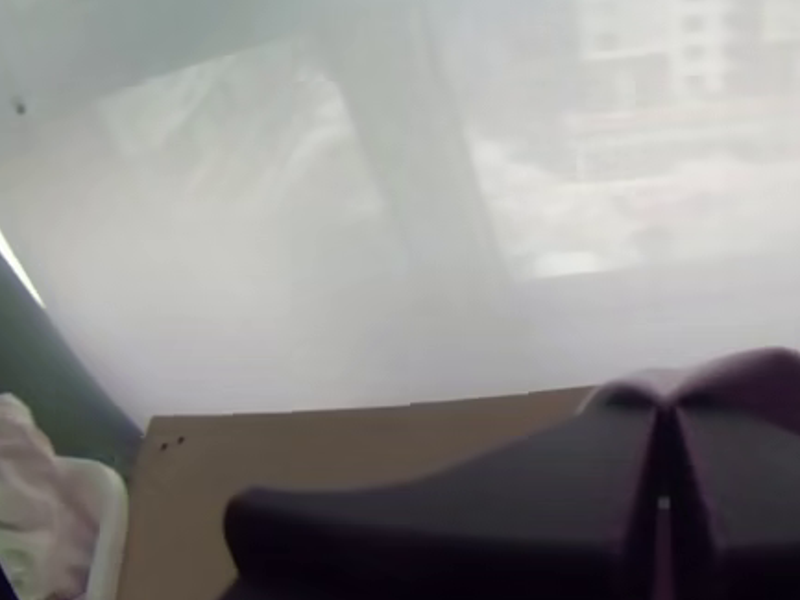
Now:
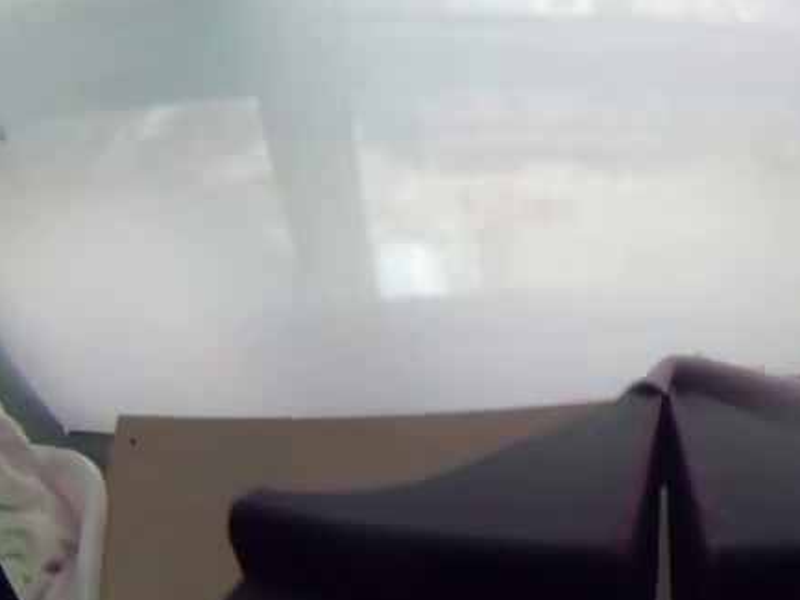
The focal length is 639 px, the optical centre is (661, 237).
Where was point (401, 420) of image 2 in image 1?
[502, 400]
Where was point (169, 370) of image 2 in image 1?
[259, 373]
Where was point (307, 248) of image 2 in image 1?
[392, 200]
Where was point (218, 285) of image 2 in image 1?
[295, 262]
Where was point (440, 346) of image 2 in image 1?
[578, 316]
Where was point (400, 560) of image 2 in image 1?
on the gripper
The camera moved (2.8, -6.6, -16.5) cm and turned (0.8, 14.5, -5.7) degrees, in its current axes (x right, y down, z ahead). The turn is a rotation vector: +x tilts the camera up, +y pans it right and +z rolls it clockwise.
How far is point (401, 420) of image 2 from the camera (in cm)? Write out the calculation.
Match in image 1: (502, 400)
Lens distortion: too large to triangulate
Estimated depth ~ 48.1 cm
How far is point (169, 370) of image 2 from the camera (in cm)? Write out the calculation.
Match in image 1: (259, 373)
Lens distortion: too large to triangulate
Estimated depth ~ 66.7 cm
